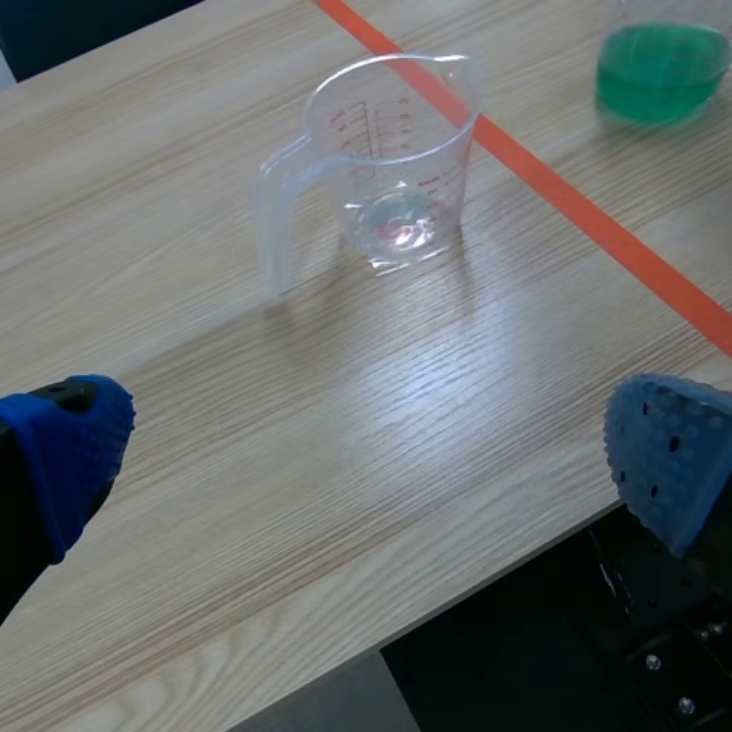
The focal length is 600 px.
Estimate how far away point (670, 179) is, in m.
0.361
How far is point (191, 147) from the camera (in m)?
0.463
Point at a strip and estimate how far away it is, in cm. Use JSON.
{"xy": [694, 305], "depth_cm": 31.3}
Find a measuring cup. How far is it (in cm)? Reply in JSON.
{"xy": [363, 125], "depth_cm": 35.6}
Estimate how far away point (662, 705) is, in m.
0.402
